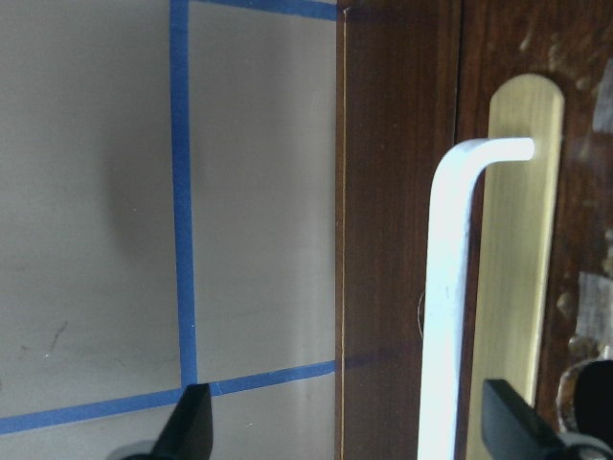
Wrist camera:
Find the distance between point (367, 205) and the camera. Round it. 0.26 m
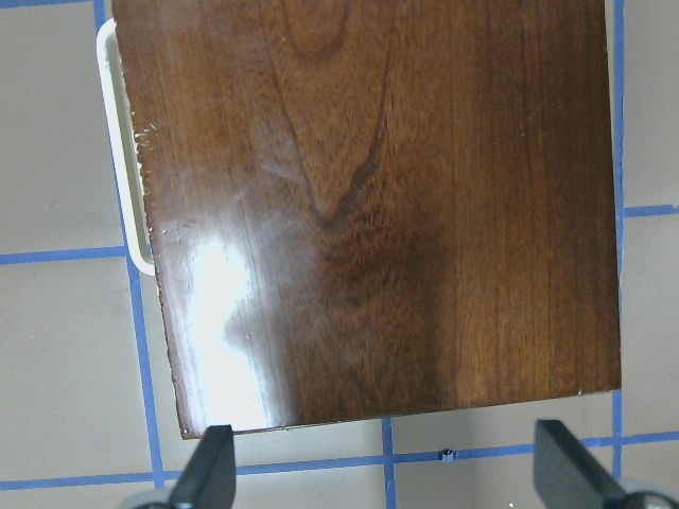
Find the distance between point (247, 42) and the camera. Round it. 0.23 m
